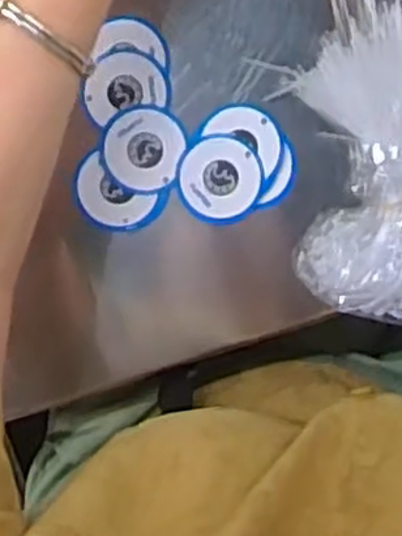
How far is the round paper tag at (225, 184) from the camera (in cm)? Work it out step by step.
Endpoints: (220, 136), (220, 222)
Actual size ~ 4.8 cm
Apparent size = 222 - 136 = 86 px
Focal length ~ 880 px
Distance = focal length * actual size / apparent size = 880 * 4.8 / 86 = 49.1 cm
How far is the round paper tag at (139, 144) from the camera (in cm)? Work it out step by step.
Endpoints: (144, 107), (144, 193)
Actual size ~ 4.8 cm
Apparent size = 193 - 107 = 86 px
Distance = focal length * actual size / apparent size = 880 * 4.8 / 86 = 49.1 cm
